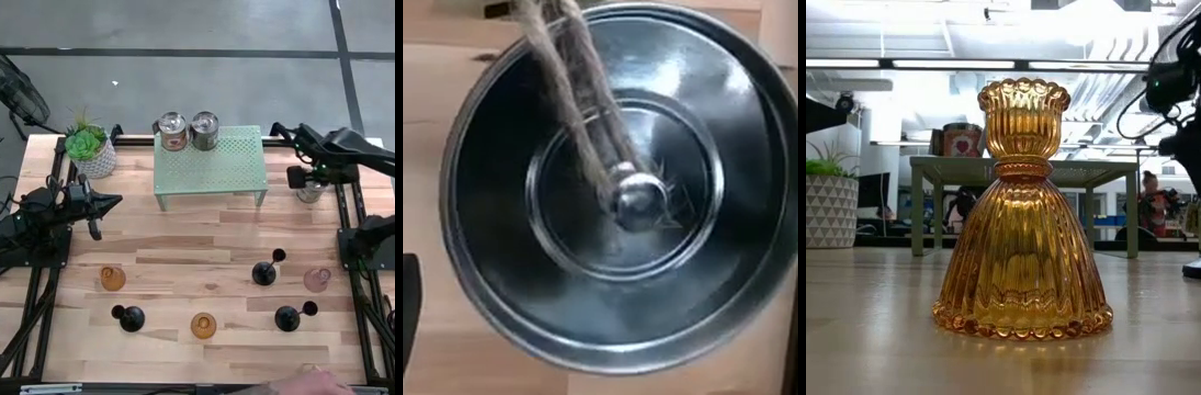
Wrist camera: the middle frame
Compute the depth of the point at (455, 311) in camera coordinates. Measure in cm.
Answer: 21.1 cm
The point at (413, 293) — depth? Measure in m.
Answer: 0.105 m
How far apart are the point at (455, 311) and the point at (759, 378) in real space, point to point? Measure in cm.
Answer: 12.8 cm
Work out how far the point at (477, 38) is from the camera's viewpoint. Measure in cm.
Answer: 19.1 cm
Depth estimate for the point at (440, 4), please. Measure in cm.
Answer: 18.6 cm
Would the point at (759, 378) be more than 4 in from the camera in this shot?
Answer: Yes
